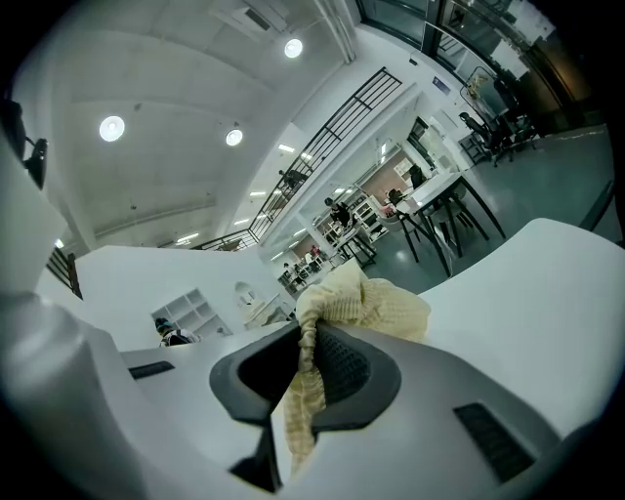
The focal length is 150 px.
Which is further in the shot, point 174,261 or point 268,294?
point 268,294

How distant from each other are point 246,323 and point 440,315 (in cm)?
329.3

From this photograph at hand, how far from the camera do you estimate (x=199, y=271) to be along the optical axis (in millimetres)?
2738

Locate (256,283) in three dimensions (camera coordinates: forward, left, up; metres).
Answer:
(3.637, 1.365, -0.939)

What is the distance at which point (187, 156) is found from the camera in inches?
144.50

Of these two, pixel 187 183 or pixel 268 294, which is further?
pixel 187 183

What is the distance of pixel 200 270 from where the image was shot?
2.785 m

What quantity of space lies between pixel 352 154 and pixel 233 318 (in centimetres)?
511.6

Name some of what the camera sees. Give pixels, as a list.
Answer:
- cloth [343,304]

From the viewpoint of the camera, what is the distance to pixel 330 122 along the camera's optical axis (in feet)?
12.251

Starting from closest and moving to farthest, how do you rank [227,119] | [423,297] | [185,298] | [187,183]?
[423,297]
[185,298]
[227,119]
[187,183]

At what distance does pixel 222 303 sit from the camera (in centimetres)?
269.9

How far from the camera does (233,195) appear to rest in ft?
21.809

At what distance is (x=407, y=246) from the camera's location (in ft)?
7.865

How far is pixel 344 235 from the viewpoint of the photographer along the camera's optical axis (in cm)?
318.0

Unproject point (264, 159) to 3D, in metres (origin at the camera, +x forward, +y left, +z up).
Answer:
(5.597, 1.911, 3.715)

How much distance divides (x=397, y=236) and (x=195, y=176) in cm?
708.4

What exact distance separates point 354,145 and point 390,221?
304.4 centimetres
